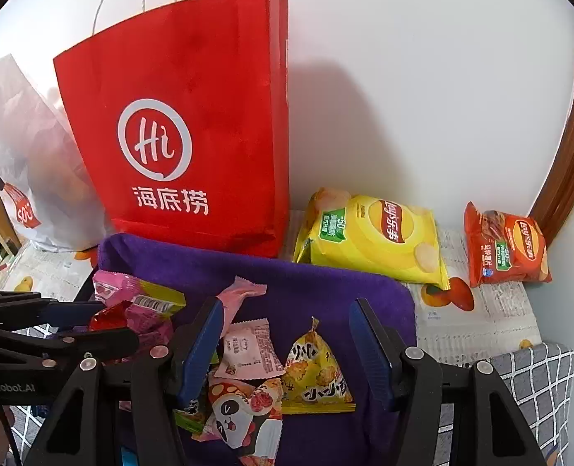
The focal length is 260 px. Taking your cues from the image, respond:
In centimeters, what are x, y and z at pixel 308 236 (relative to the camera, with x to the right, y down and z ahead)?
(2.2, 0.4, 27.0)

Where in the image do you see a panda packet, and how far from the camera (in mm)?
(245,415), 124 mm

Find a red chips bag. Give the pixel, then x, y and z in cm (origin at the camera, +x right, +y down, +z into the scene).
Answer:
(505,245), at (30.8, 1.6, 26.0)

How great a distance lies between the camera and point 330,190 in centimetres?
32.0

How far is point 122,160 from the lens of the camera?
0.211 meters

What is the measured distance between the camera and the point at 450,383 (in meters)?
0.060

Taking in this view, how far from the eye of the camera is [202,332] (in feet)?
0.288

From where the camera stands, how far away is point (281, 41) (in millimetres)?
153

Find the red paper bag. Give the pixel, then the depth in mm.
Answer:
(183, 121), 177 mm

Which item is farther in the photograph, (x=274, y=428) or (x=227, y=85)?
(x=227, y=85)

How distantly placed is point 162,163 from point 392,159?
0.920 feet

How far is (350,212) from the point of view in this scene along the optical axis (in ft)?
0.935

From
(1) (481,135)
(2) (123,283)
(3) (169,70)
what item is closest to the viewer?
(3) (169,70)

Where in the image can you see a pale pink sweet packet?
[251,349]

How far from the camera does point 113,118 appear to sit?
177 mm

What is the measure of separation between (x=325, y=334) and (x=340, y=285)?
50 millimetres

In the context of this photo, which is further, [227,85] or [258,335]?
[258,335]

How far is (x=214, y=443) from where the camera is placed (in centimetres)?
14.7

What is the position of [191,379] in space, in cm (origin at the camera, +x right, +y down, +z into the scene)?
(-3.1, 4.8, 7.0)

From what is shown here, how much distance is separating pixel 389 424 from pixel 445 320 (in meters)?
0.150

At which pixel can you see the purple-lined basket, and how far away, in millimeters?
(323, 283), 245 millimeters

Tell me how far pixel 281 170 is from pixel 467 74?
0.275 m

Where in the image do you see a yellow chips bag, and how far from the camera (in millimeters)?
(377,237), 269 millimeters
